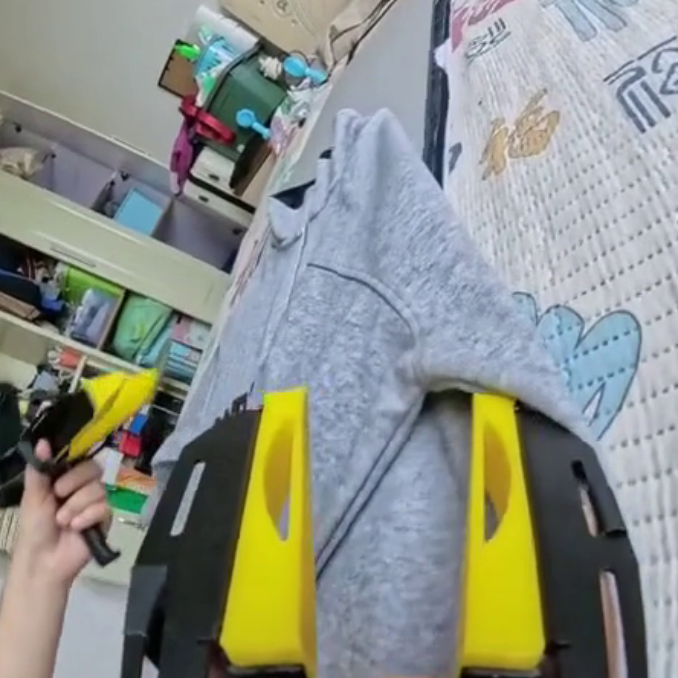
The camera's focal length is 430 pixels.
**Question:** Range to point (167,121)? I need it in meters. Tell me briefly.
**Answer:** Around 3.12 metres.

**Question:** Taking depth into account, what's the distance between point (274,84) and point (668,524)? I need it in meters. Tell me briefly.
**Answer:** They're about 3.00 metres apart.

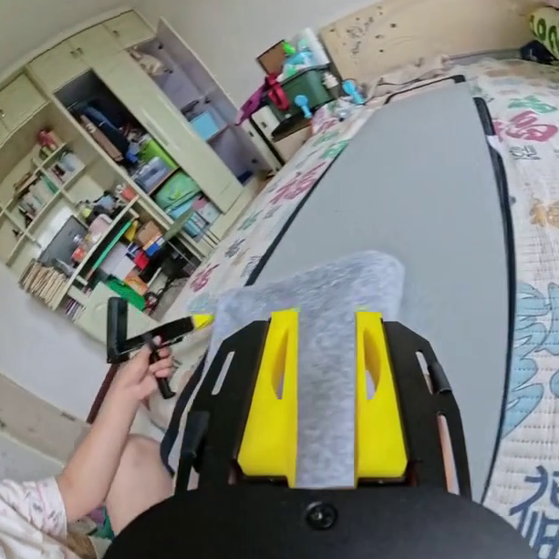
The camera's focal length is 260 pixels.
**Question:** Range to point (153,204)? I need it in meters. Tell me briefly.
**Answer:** Around 2.90 metres.

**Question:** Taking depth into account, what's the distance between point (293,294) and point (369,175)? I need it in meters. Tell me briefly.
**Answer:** They're about 0.50 metres apart.

